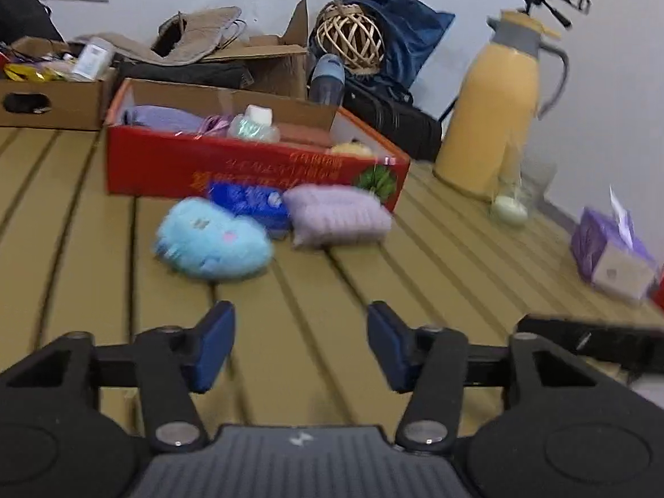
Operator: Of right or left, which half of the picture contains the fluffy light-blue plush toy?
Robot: left
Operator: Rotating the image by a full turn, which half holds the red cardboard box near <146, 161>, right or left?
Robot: left
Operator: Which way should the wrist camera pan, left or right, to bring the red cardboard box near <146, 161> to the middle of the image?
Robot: left
